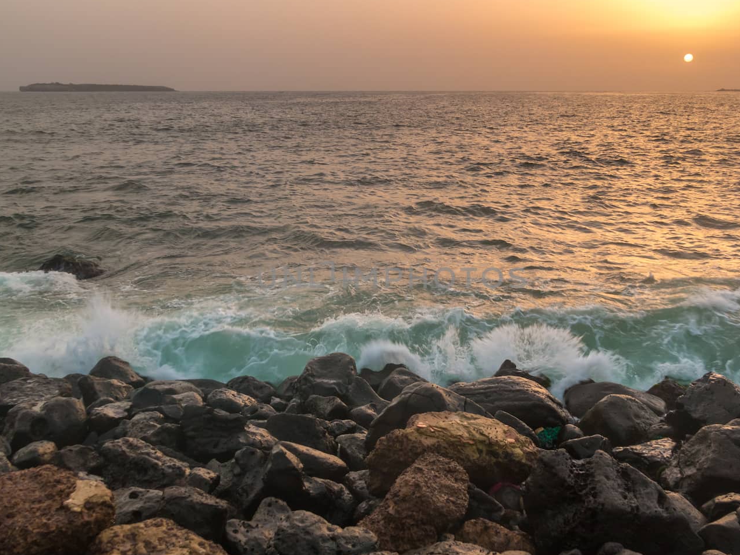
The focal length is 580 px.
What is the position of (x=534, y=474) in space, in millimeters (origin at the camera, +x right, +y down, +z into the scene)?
(1158, 1386, 4059)

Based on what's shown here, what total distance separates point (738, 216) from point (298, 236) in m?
12.6

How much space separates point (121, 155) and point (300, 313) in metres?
24.6

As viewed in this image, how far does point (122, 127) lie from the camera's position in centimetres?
4715

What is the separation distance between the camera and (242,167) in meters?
26.3

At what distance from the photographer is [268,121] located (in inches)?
2134

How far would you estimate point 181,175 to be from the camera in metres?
24.5

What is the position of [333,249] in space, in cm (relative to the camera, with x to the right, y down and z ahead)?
(-86, -66, 1378)

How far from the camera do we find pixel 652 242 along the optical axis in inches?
556

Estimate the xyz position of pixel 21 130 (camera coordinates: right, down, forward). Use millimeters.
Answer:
(-25878, -10928, 44203)

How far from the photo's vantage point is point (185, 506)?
3860 millimetres

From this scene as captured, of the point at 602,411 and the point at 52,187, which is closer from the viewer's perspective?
the point at 602,411

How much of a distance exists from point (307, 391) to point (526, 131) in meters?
41.7

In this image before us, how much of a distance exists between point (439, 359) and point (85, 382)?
15.4ft

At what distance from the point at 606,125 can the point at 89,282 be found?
5132 centimetres

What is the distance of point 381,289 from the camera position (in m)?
11.1

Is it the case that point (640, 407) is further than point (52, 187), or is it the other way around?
point (52, 187)

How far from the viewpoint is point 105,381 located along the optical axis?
707 centimetres

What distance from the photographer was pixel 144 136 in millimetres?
39559

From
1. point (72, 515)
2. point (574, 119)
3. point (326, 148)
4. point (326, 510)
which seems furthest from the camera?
point (574, 119)

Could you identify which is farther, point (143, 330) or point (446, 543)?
point (143, 330)

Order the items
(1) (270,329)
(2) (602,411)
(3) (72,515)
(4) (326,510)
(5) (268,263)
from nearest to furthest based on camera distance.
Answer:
1. (3) (72,515)
2. (4) (326,510)
3. (2) (602,411)
4. (1) (270,329)
5. (5) (268,263)

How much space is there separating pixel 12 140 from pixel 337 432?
4012cm
